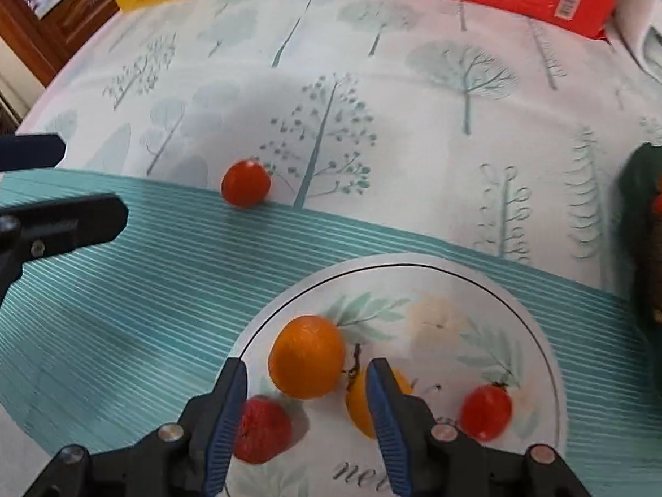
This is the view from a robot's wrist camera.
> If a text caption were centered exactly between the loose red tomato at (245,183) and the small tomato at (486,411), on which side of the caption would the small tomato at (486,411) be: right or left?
right
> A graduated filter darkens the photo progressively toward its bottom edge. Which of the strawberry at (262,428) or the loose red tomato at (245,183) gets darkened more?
the strawberry
